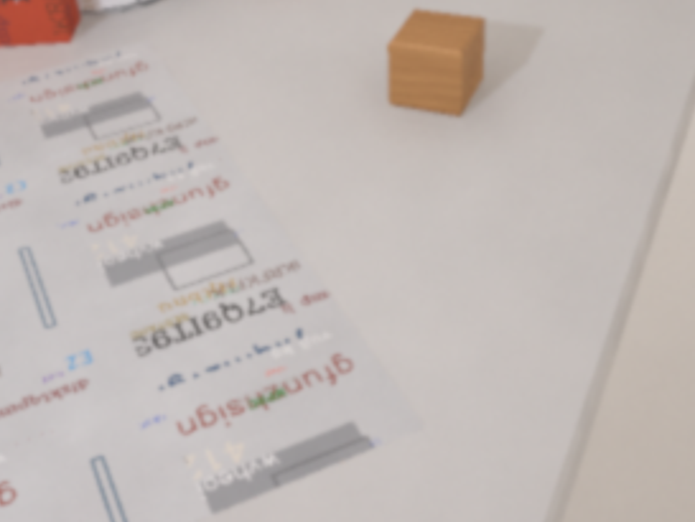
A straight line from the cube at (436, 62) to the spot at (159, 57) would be 15.8 centimetres long.
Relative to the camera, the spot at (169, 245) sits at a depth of 39.3 centimetres.
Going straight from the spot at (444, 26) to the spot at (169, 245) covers 16.2 centimetres.
